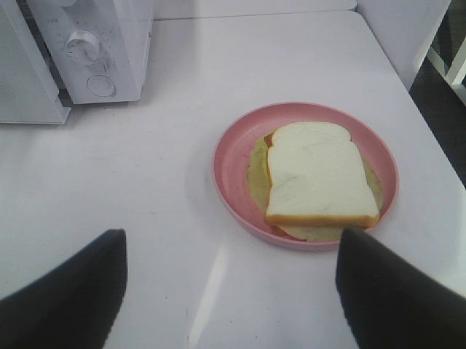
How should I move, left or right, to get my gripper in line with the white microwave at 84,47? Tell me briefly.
Left, I think.
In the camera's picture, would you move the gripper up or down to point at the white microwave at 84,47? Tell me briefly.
Up in the wrist-cam view.
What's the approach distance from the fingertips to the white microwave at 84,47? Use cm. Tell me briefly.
About 34.6 centimetres along the axis.
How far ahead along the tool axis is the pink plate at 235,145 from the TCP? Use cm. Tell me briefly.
About 33.5 centimetres.
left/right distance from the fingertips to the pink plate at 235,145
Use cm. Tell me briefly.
Around 1.0 centimetres to the right.
